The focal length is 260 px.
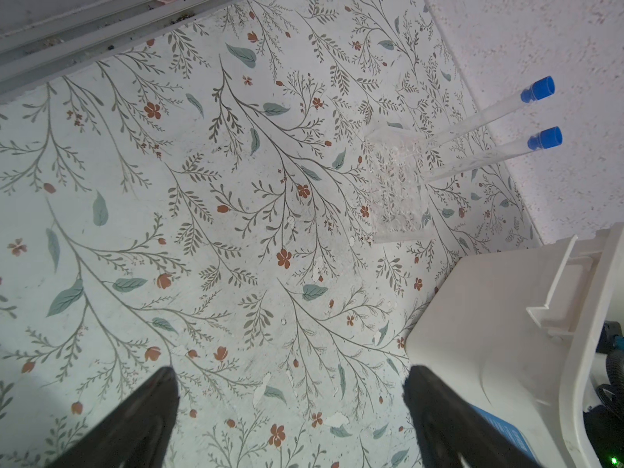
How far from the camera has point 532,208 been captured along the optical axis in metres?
0.585

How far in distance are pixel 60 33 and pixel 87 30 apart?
0.077 ft

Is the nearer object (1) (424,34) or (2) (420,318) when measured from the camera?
(2) (420,318)

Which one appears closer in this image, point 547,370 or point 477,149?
point 547,370

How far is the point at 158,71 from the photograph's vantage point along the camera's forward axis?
0.765 feet

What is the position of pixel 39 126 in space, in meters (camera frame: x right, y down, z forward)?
(-0.210, -0.078, 0.187)

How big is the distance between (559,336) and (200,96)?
1.232ft

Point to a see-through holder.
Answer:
(393, 194)

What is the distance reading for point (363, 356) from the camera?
32.1 centimetres

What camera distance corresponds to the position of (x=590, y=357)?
206 mm

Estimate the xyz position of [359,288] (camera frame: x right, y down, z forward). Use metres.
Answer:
(0.056, 0.063, 0.327)

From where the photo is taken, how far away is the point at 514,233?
1.705 feet

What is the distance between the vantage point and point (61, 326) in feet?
0.606

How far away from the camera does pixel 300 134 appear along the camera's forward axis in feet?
0.997

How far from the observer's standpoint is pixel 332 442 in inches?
11.40

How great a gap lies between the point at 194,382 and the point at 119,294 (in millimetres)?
96

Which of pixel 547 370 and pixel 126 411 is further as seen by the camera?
pixel 547 370

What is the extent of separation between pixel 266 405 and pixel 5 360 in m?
0.204
